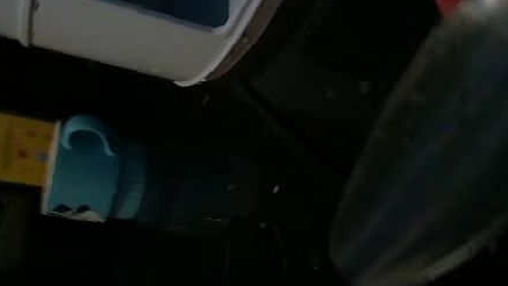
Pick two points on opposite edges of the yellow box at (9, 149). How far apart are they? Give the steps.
Physical span ≈ 7.6 cm
Edges: (4, 181), (16, 115)
Span in the image = √((16 − 4)² + (181 − 115)²) = 67 px
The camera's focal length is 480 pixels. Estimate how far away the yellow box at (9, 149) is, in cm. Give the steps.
Distance from the camera = focal length × physical span ÷ span in the image = 480 × 7.6 ÷ 67 = 54.4 cm
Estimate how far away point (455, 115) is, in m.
0.102
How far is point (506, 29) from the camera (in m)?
0.092
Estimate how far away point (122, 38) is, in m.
0.254
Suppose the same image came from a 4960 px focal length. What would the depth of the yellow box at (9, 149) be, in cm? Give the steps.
Distance from the camera = focal length × physical span ÷ span in the image = 4960 × 7.6 ÷ 67 = 562.6 cm
